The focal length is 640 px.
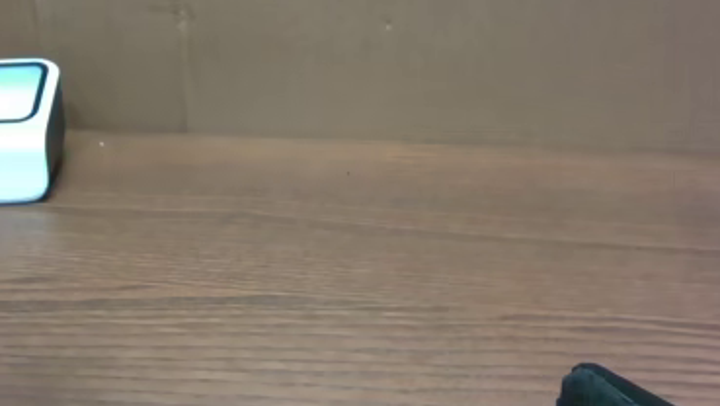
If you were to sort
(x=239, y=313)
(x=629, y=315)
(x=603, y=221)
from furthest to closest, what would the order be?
(x=603, y=221) > (x=629, y=315) > (x=239, y=313)

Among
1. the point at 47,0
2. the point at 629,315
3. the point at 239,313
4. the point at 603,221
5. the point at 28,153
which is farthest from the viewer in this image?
the point at 47,0

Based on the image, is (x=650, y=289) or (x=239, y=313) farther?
(x=650, y=289)

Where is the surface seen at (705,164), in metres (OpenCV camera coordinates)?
(0.309, -0.036, 0.629)

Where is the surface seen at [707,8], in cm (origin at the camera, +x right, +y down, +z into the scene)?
(29.3, -16.7, 58.3)

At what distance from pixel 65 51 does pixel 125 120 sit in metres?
0.091

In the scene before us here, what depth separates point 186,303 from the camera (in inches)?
15.64

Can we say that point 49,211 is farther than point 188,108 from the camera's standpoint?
No

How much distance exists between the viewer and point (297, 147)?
616 millimetres

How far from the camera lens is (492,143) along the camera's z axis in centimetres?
64.2

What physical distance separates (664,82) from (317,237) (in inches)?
14.20

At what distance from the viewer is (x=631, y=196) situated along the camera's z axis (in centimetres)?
56.5

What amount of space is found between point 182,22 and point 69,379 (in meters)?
0.367

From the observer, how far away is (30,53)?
1.943 ft

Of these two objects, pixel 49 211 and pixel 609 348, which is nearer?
pixel 609 348

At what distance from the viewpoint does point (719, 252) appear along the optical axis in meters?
0.497

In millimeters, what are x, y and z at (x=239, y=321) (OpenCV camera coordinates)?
(-75, 72, 387)

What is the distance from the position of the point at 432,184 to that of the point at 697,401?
255mm

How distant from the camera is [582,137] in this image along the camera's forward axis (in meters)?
0.640

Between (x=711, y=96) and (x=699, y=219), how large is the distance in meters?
0.147

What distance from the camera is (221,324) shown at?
1.253 ft

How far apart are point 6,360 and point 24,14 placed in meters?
0.386

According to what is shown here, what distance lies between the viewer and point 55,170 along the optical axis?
1.723 ft
